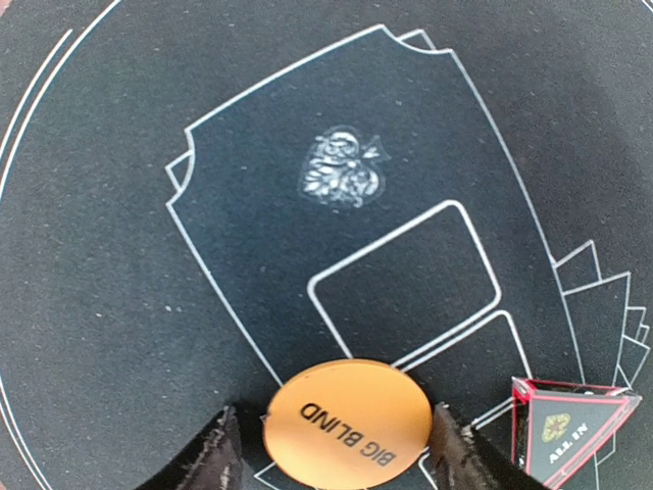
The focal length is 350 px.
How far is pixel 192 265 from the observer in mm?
85

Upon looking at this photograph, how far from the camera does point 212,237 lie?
0.084m

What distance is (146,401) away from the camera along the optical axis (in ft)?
0.295

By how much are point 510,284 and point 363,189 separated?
50 millimetres

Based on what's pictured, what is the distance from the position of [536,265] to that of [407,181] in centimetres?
4.7

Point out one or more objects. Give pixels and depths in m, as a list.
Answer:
- orange big-blind disc (346, 421): 0.087 m

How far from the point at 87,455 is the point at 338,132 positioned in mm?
146

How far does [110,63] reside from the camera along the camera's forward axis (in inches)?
3.02

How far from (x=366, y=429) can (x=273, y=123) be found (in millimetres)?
86

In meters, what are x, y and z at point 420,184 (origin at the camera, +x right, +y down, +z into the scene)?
(0.023, -0.015, 0.085)

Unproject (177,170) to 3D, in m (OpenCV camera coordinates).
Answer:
(-0.040, -0.018, 0.082)

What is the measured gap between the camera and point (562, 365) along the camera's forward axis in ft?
0.310

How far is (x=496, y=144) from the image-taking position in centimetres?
8.4

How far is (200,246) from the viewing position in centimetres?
8.5

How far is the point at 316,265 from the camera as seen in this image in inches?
3.40
